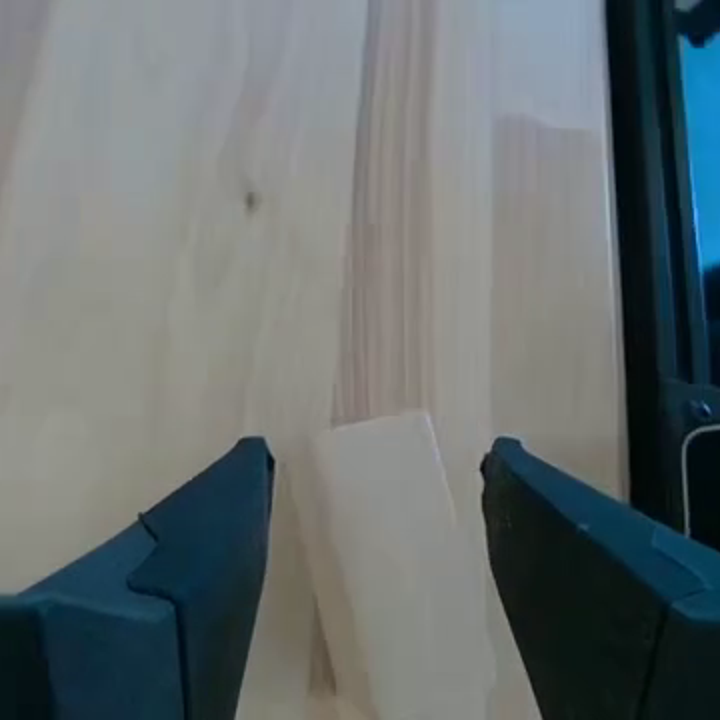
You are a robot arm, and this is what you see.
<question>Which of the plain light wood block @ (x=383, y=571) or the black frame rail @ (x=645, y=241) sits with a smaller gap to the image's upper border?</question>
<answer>The black frame rail</answer>
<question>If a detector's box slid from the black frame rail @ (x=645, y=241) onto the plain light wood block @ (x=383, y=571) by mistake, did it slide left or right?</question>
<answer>Left</answer>
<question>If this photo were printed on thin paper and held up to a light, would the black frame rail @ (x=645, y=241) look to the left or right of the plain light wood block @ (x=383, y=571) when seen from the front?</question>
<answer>Right</answer>
